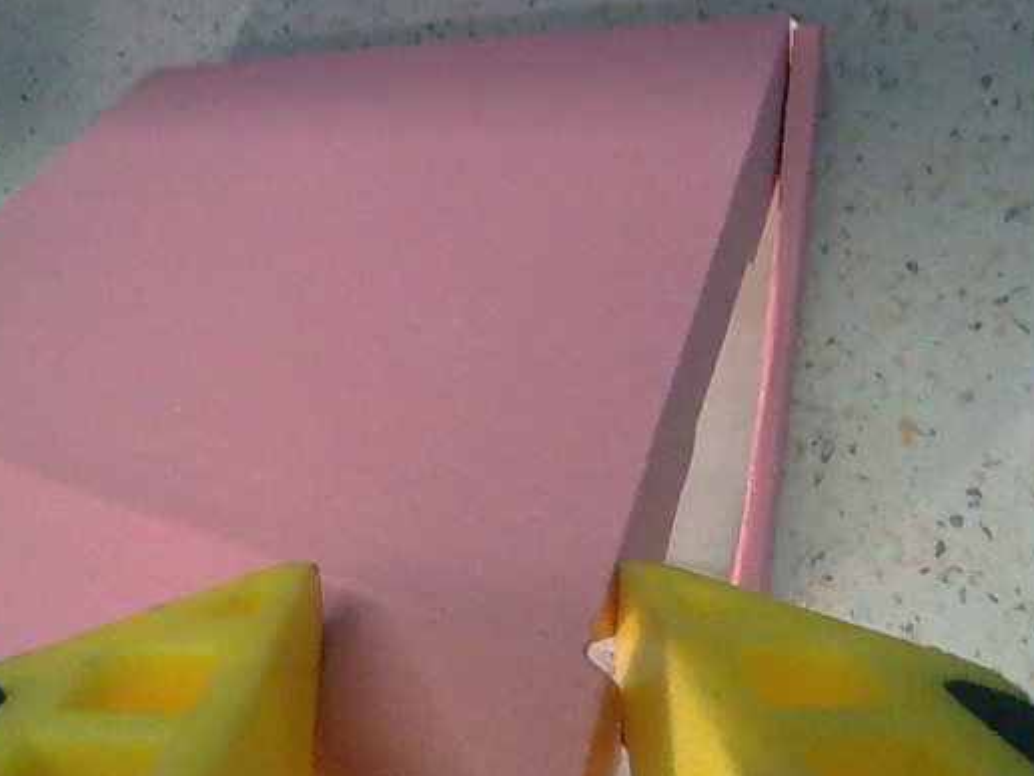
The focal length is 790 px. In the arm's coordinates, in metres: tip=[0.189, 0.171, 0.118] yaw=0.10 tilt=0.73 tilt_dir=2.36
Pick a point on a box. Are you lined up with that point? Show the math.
Box: at (379, 313)
Spot straight below the gripper: (467, 602)
Gap right in the picture ≈ -0.026 m
Gap up in the picture ≈ 0.037 m
Picture right, in the arm's axes = (cos(yaw), sin(yaw)) = (cos(0.10), sin(0.10)) = (0.995, 0.100)
Picture up, in the arm's axes = (-sin(yaw), cos(yaw)) = (-0.100, 0.995)
Move = gap right · picture right + gap up · picture up = -0.026 · (0.995, 0.100) + 0.037 · (-0.100, 0.995) = (-0.030, 0.034) m
New position = tip + move = (0.189, 0.171) + (-0.030, 0.034) = (0.159, 0.205) m
Distance to move = √((-0.030)² + 0.034²) = 0.045 m
Lined up (within 0.02 m)? 0.045 ≥ 0.02, so no
